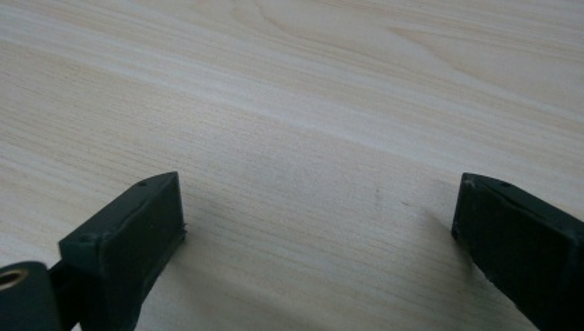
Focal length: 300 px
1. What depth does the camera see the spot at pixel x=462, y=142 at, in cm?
about 11.7 centimeters
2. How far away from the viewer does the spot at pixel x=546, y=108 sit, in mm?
about 125 millimeters
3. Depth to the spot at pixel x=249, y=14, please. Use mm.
about 150 millimeters
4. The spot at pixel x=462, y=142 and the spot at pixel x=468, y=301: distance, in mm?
about 58 millimeters
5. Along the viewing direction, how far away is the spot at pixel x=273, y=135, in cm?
about 11.7 centimeters
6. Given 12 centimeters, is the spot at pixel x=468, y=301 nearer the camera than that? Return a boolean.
true
